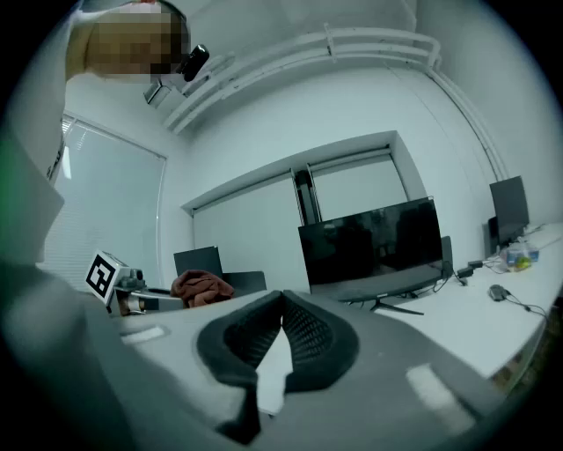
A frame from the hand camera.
Q1. Is the point at <174, 220> more remote from the camera than the point at <332, 121>? Yes or no?
A1. yes

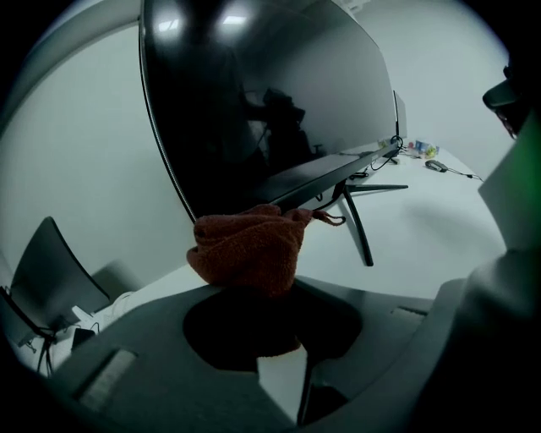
Q2. Is the point at <244, 252> more remote from the camera than the point at <367, 175>? Yes or no?
A2. no

